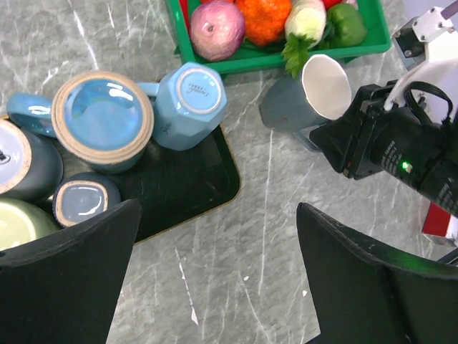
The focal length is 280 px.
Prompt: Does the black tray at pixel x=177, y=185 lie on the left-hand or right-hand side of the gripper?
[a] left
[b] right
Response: [a]

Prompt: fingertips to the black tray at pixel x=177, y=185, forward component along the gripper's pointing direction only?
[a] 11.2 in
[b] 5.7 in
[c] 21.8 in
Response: [b]

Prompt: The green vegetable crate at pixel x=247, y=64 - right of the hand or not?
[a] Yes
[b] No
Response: [a]

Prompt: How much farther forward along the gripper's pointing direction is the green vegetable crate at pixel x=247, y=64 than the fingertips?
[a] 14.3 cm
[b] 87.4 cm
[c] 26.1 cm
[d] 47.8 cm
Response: [c]

